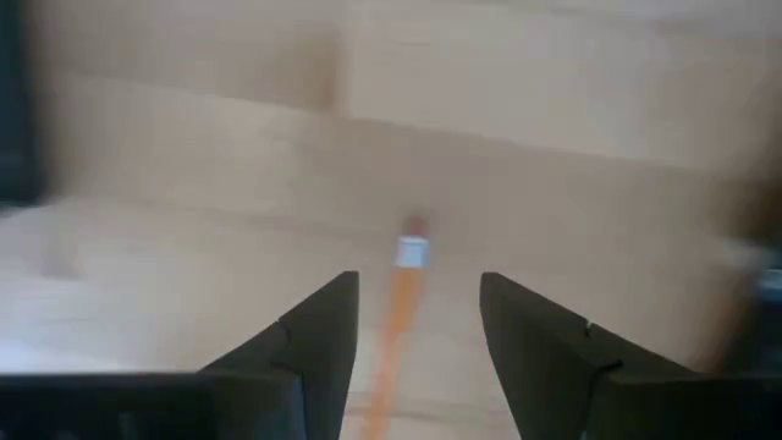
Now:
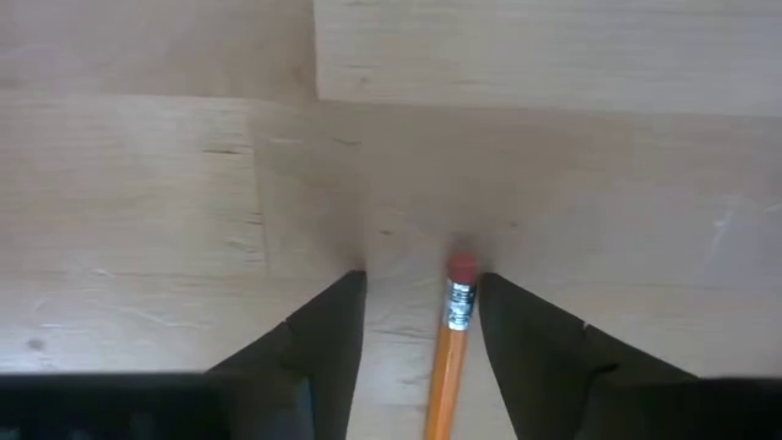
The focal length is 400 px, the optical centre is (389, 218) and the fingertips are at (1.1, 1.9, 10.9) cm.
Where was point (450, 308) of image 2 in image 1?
[403, 251]
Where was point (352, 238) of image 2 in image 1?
[339, 200]
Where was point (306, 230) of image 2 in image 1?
[312, 192]
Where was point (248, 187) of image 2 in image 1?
[285, 163]
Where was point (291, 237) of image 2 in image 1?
[302, 195]
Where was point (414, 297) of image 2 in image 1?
[376, 243]
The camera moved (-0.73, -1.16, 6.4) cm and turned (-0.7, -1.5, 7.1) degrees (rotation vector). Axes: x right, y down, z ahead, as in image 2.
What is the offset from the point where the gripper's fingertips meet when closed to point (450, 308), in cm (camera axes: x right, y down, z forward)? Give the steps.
Match in image 1: (403, 251)
Lens distortion: small
With the camera's turn undone = (403, 251) rotated by (0.7, 1.5, -7.1) degrees = (417, 244)
Parallax in y = 244 - 308 = -64 px
Pixels from centre = 244 - 218 = 26 px
Depth = (focal length × move down - pixels from centre × move ahead) / parallax = (400 × (-1.16) - 26 × 6.4) / (-64) = (-464 - 166.4) / (-64) = -630.4 / (-64) = 9.8 cm
Right of the camera = (x - centre x) × depth / focal length = (450 - 389) × 9.8 / 400 = 1.5 cm
Down from the camera = (y - centre y) × depth / focal length = (308 - 218) × 9.8 / 400 = 2.2 cm
Offset = (right, down, depth) - fingertips = (1.5, 2.2, 9.8) - (1.1, 1.9, 10.9) = (0.4, 0.3, -1.1) cm
If I closed now, would that point be between the fingertips? yes
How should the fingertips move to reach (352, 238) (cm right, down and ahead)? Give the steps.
Match in image 1: (339, 200)
Lens distortion: small
With the camera's turn undone = (339, 200) rotated by (0.7, 1.5, -7.1) degrees = (347, 201)
Parallax in y = 201 - 238 = -37 px
Pixels from centre = 201 - 218 = -17 px
Depth = (focal length × move down - pixels from centre × move ahead) / parallax = (400 × (-1.16) - (-17) × 6.4) / (-37) = (-464 - (-108.8)) / (-37) = -355.2 / (-37) = 9.6 cm
Right of the camera = (x - centre x) × depth / focal length = (352 - 389) × 9.6 / 400 = -0.9 cm
Down from the camera = (y - centre y) × depth / focal length = (238 - 218) × 9.6 / 400 = 0.5 cm
Offset = (right, down, depth) - fingertips = (-0.9, 0.5, 9.6) - (1.1, 1.9, 10.9) = (-2.0, -1.4, -1.3) cm
If I closed now, would that point be between the fingertips? maybe
